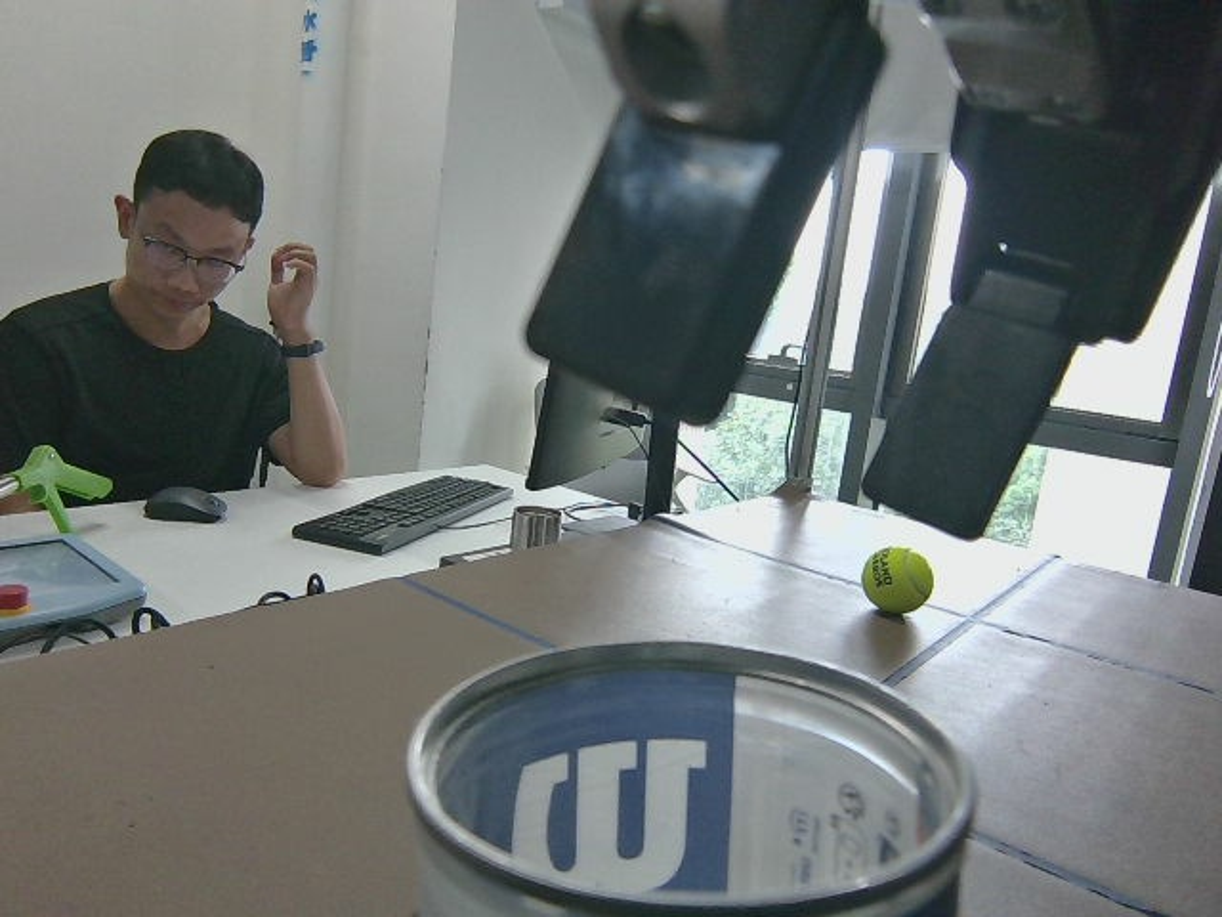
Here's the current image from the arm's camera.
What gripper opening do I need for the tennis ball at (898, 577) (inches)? 2.6 inches
